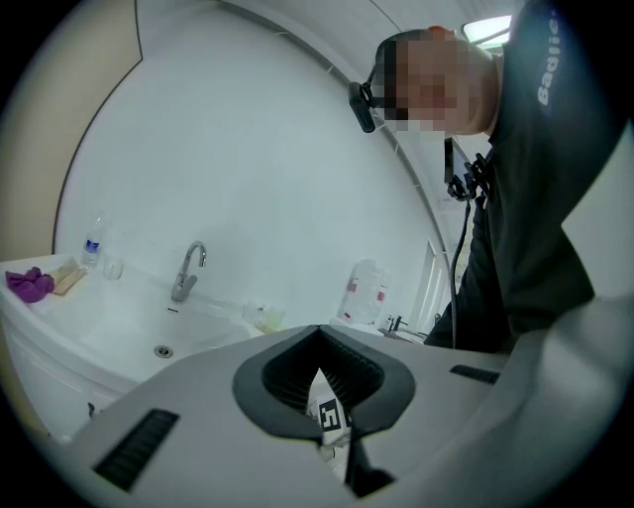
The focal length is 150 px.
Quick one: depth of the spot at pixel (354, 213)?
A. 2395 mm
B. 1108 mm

B. 1108 mm

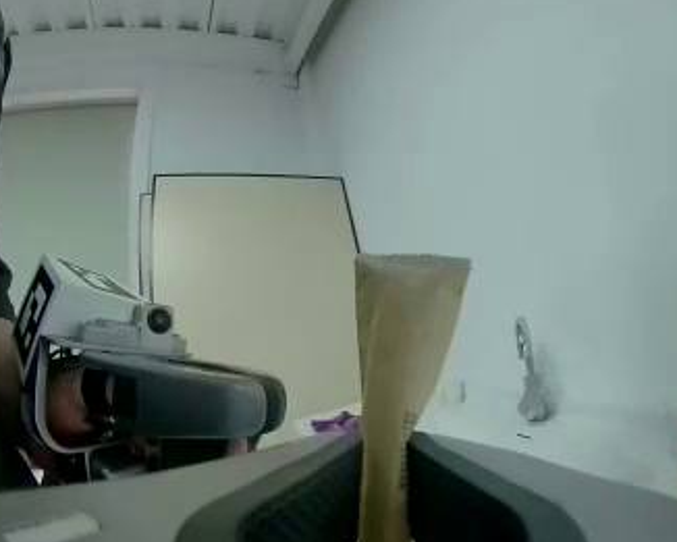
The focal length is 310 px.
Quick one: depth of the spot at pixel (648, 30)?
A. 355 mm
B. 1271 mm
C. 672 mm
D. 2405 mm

A. 355 mm

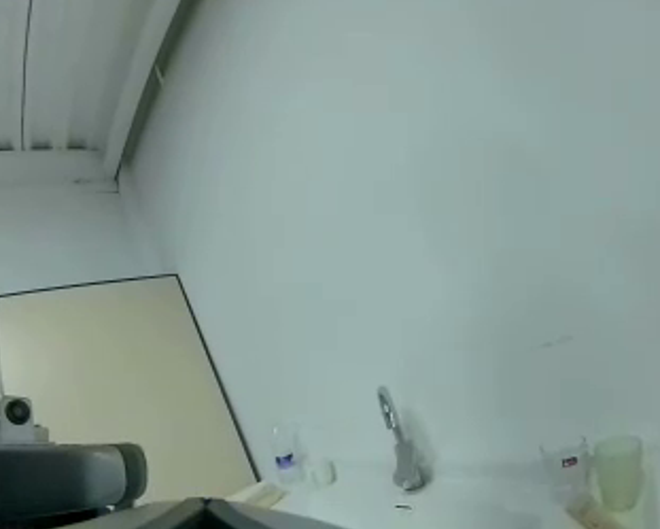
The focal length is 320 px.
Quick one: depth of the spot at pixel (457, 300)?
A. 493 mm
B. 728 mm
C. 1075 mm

B. 728 mm

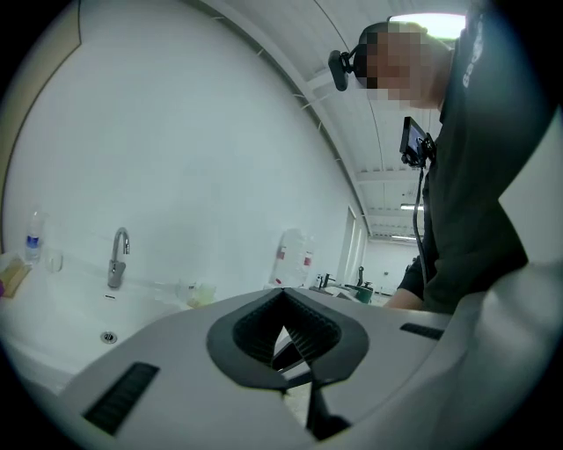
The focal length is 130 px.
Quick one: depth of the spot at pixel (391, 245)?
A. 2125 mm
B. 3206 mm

B. 3206 mm

